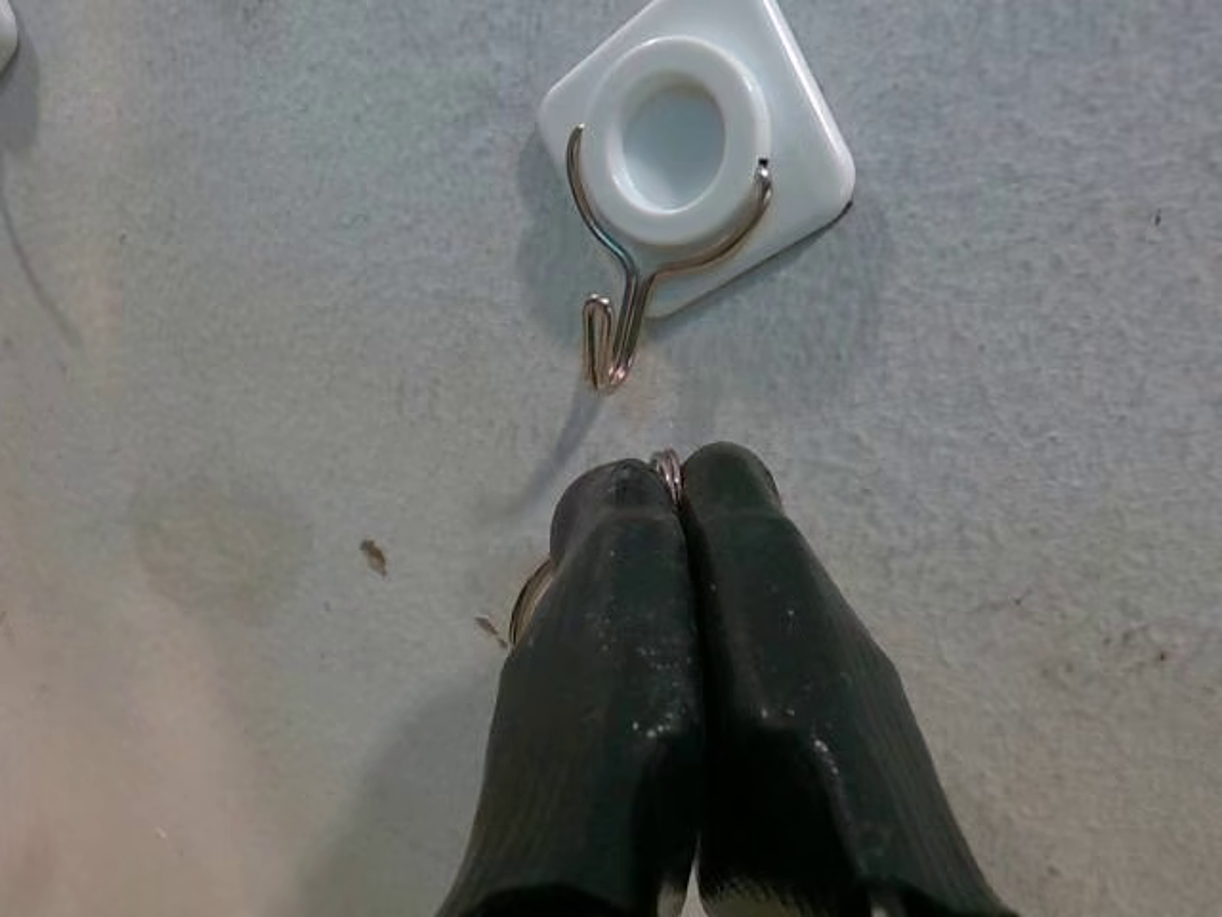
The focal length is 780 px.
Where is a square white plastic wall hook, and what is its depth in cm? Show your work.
Position in the image: (697, 94)
Endpoints: (589, 200), (810, 72)
Size in the image = √((810 − 589)² + (200 − 72)²) = 255 px
Actual size ≈ 3.7 cm
Distance from the camera = focal length × actual size / size in the image = 780 × 3.7 / 255 = 11.3 cm
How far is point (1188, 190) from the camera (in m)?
0.093
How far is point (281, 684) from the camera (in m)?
0.214
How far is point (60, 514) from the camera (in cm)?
25.2
